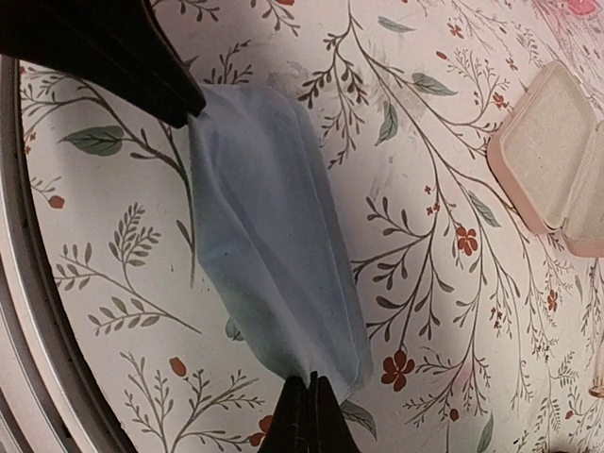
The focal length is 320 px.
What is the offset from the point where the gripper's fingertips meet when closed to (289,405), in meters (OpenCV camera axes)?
(-0.005, -0.006, -0.019)

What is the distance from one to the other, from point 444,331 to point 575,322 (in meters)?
0.129

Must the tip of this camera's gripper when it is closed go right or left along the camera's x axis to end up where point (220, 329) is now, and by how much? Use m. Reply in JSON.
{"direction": "left", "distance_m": 0.034}

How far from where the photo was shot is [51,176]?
11.2 centimetres

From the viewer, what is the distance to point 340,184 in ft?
0.459

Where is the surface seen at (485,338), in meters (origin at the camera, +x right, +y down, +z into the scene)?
(0.097, 0.060, 0.145)

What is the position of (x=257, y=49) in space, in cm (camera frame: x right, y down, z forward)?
(-2.3, -8.6, 14.2)

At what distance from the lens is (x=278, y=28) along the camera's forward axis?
5.79 inches

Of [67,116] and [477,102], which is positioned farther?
[477,102]

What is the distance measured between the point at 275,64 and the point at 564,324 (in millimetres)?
241

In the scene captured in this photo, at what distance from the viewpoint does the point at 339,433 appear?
0.062 metres

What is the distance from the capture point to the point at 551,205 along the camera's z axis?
0.539ft

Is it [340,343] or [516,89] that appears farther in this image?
[516,89]

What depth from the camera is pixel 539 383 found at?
0.494ft

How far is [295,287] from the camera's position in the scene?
0.106 meters

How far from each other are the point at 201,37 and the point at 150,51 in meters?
0.086

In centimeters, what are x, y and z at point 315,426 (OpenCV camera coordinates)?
(0.3, 4.9, 6.8)

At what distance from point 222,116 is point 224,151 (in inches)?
0.58

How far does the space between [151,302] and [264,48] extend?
0.420 ft

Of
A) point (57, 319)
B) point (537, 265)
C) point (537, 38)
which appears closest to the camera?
point (57, 319)

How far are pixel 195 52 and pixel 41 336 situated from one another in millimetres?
148

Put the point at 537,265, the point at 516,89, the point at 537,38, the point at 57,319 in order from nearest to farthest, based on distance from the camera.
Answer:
the point at 57,319
the point at 537,265
the point at 516,89
the point at 537,38

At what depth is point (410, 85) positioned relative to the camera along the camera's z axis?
0.159 m

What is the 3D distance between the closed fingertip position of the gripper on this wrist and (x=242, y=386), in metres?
0.038

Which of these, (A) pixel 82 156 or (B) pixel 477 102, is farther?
(B) pixel 477 102

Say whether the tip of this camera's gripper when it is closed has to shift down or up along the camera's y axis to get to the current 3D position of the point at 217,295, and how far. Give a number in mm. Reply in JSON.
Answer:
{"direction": "up", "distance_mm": 24}

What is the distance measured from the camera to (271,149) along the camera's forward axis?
0.113m
